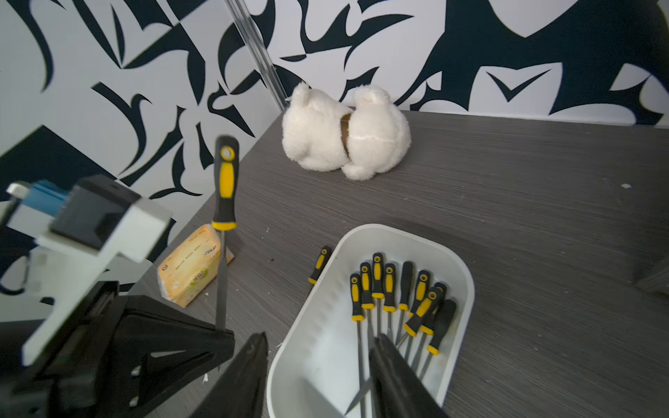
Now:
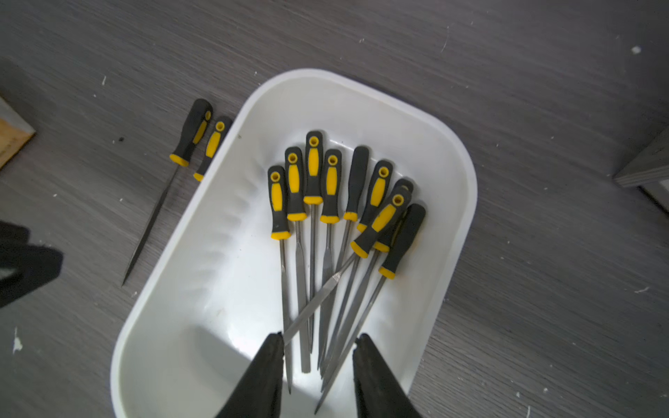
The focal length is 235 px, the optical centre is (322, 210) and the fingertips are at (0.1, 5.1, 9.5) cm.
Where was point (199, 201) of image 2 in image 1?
[313, 294]
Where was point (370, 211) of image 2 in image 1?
[416, 304]
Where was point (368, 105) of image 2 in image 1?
[406, 239]
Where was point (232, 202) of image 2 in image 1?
[330, 295]
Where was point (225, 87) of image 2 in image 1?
[327, 230]
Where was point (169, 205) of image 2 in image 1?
[293, 297]
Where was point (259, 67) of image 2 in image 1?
[346, 218]
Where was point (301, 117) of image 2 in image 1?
[369, 247]
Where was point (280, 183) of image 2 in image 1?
[357, 284]
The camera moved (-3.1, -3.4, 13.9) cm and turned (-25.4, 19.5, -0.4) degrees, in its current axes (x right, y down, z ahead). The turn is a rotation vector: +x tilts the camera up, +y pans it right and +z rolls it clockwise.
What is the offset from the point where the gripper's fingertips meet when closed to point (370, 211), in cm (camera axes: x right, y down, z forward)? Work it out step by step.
Match in image 1: (416, 304)
Lens distortion: small
Without the rotation = (416, 304) rotated by (25.4, -19.5, 0.4) degrees = (327, 192)
Disparity in x = 327 - 370 = -43 px
Pixels from centre = 327 - 322 = 5 px
Depth = (focal length * move right - pixels from centre * move ahead) / disparity = (235 * (-3.1) - 5 * 13.9) / (-43) = (-728.5 - 69.5) / (-43) = -798 / (-43) = 18.6 cm
Right of the camera = (x - centre x) * depth / focal length = (370 - 322) * 18.6 / 235 = 3.8 cm
Down from the camera = (y - centre y) * depth / focal length = (211 - 210) * 18.6 / 235 = 0.1 cm
From the fingertips = (right, down, depth) - fingertips = (3.8, 0.1, 18.6) - (0.1, 5.1, 9.5) = (3.7, -5.0, 9.1) cm
Would closing now pinch that exact spot? no
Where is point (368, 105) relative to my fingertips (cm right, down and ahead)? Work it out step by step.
Match in image 1: (406, 239)
Lens distortion: small
Without the rotation = (406, 239) rotated by (25.4, -19.5, 0.4) degrees = (323, 133)
Disparity in x = 323 - 368 = -45 px
Pixels from centre = 323 - 322 = 1 px
Depth = (focal length * move right - pixels from centre * move ahead) / disparity = (235 * (-3.1) - 1 * 13.9) / (-45) = (-728.5 - 13.9) / (-45) = -742.4 / (-45) = 16.5 cm
Right of the camera: about 3.3 cm
Down from the camera: about -6.9 cm
From the fingertips = (right, down, depth) - fingertips = (3.3, -6.9, 16.5) - (0.1, 5.1, 9.5) = (3.2, -12.0, 7.0) cm
Would closing now pinch that exact spot? no
